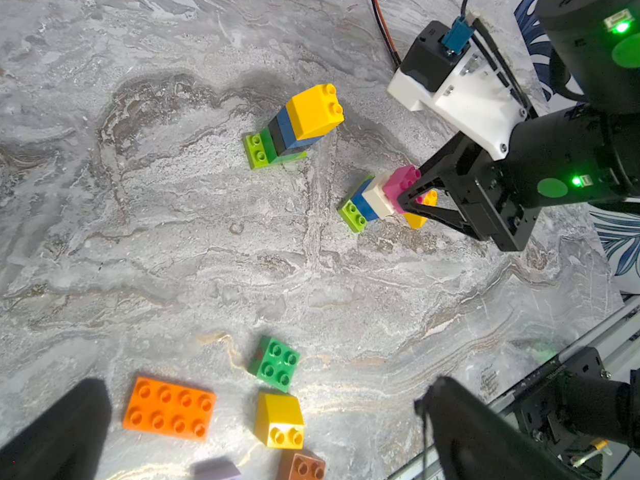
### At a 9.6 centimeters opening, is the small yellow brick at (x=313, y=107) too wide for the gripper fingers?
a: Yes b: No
b

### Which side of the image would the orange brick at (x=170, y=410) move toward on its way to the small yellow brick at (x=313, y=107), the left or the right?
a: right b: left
a

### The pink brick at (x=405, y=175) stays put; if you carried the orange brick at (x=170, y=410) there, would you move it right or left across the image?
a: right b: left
a

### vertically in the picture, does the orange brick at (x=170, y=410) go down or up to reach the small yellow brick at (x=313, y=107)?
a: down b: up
b

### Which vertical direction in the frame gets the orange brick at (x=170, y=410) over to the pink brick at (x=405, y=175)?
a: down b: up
b

